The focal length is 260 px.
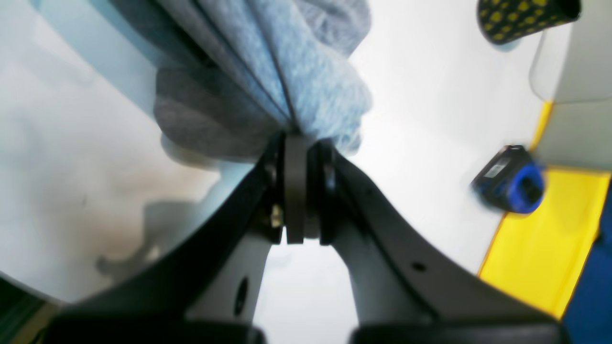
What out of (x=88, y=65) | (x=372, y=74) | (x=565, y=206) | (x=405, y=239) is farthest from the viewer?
(x=565, y=206)

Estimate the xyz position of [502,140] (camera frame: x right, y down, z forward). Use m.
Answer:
(0.288, -0.047, 0.383)

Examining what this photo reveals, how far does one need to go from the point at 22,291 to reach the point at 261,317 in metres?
0.22

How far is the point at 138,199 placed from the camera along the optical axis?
250mm

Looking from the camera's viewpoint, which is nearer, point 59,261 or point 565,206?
point 59,261

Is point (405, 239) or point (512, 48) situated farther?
point (512, 48)

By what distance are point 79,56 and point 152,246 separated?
0.18 m

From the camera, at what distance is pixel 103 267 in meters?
0.25

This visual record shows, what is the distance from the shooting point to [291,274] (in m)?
0.31

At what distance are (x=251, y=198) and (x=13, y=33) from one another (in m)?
0.28

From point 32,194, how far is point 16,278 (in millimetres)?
78

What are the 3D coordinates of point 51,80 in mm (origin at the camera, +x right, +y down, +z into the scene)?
(-216, -78, 219)

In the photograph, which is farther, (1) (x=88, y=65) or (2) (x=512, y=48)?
(2) (x=512, y=48)

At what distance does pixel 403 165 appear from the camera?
335mm

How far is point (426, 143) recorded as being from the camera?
0.34 meters

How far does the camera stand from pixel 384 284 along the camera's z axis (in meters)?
0.06

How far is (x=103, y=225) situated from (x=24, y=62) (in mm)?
150

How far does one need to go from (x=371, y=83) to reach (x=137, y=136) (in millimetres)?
254

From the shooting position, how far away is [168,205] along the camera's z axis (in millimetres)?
258

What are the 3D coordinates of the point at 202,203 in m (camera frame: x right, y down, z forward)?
(-0.107, 0.032, 0.268)

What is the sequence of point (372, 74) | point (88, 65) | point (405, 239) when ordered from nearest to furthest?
point (405, 239) → point (88, 65) → point (372, 74)

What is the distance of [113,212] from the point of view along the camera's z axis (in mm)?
245

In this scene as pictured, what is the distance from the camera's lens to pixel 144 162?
0.813 feet
